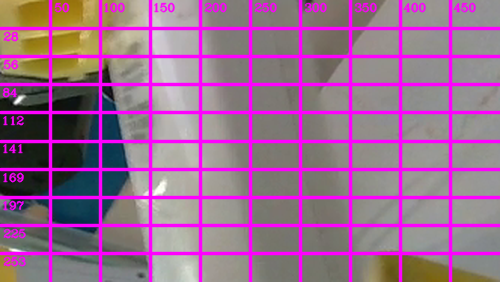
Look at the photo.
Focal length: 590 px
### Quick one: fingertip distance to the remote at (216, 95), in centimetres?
about 4.3 centimeters

